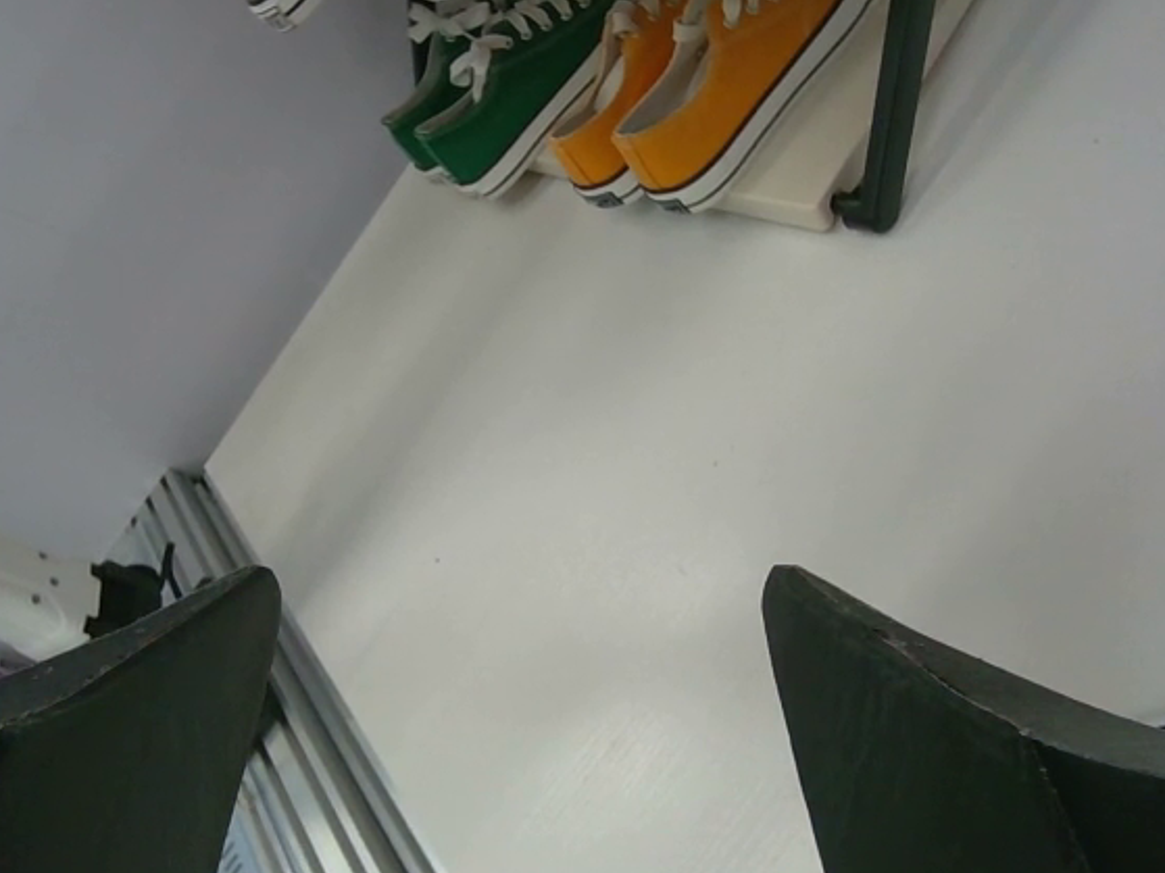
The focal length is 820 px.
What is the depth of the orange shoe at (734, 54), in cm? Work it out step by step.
Actual size ≈ 8.6 cm
Endpoints: (683, 13), (792, 100)
Apparent size = √((792 - 683)² + (100 - 13)²) = 139 px
Depth = focal length × actual size / apparent size = 820 × 8.6 / 139 = 50.7 cm
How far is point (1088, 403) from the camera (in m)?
0.379
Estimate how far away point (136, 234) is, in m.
0.791
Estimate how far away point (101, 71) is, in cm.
71.3
